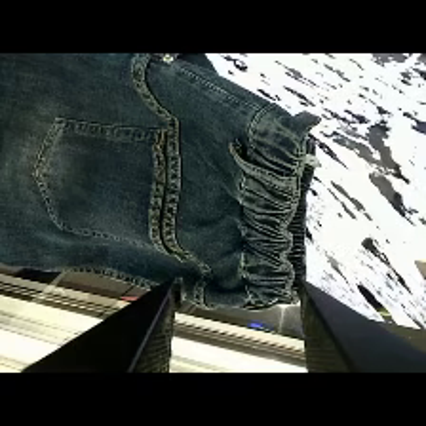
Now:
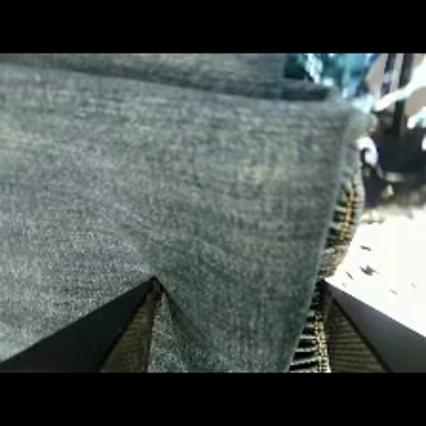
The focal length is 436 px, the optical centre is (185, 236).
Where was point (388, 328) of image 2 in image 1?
on the gripper
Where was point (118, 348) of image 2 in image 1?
on the gripper
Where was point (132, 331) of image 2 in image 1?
on the gripper
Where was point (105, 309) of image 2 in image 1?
on the gripper
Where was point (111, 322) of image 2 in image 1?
on the gripper
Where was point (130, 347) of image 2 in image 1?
on the gripper
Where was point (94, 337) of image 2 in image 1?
on the gripper
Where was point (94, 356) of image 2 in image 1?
on the gripper
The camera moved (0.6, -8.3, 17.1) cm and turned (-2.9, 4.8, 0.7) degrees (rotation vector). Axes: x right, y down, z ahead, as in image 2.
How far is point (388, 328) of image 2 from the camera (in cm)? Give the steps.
Same point in image 1: it moves with the camera, so can't triangulate
Depth by eye ~ 11.9 cm
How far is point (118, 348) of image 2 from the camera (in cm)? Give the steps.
Same point in image 1: it moves with the camera, so can't triangulate
Depth by eye ~ 12.3 cm
